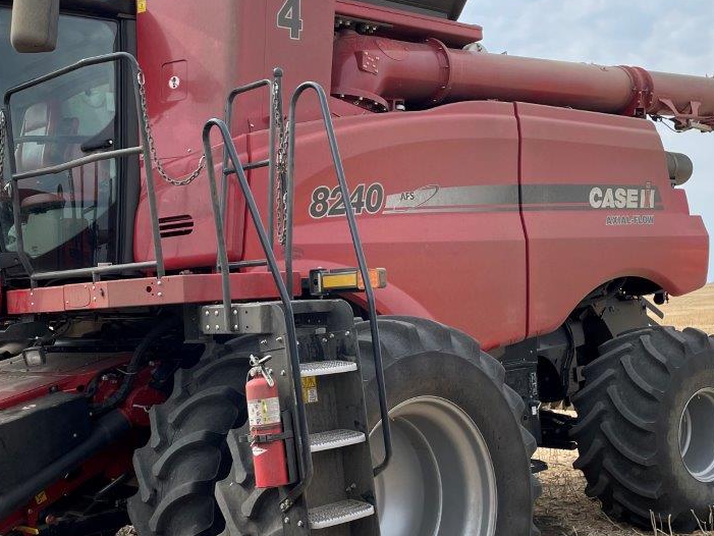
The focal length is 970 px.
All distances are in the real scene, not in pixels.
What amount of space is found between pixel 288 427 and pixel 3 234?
1.84m

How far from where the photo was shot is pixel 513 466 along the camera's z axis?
3462 mm

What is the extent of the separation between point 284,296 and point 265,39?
177cm

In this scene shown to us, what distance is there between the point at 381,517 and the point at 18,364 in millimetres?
1936

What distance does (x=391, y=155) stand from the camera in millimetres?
4313

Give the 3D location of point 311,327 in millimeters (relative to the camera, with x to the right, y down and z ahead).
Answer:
(-137, 177, 2865)

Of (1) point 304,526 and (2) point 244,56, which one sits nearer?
(1) point 304,526

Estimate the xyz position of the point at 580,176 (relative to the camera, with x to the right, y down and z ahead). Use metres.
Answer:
(1.20, -0.49, 5.30)

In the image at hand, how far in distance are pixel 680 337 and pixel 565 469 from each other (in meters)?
1.93

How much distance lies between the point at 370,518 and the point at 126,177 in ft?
6.44

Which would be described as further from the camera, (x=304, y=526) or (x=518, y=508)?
(x=518, y=508)

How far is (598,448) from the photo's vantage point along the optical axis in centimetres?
499

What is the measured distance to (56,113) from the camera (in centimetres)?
398

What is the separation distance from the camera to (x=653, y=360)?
5085 millimetres

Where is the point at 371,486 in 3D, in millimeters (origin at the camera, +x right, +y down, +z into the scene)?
(39, 616, 2728)

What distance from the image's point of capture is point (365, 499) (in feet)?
8.98

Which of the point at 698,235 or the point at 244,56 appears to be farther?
the point at 698,235

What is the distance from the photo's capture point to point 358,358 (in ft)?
9.23

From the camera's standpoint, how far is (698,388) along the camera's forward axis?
525 centimetres

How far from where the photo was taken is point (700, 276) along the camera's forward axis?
6199 millimetres

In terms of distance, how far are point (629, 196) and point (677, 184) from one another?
884 mm

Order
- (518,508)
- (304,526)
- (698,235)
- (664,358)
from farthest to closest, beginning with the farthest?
(698,235), (664,358), (518,508), (304,526)

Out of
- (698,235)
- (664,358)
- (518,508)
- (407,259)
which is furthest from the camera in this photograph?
(698,235)
